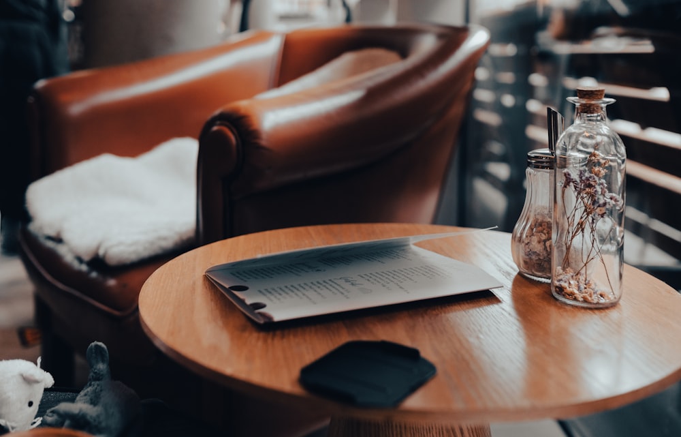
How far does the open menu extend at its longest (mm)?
about 277 mm
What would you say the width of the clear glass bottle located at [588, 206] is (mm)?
about 64 mm
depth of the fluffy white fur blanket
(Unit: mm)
about 1542 mm
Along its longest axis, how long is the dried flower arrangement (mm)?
about 143 mm
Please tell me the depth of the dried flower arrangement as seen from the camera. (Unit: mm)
about 908 mm
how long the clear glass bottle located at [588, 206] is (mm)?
about 208 mm
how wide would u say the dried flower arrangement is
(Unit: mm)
about 47 mm
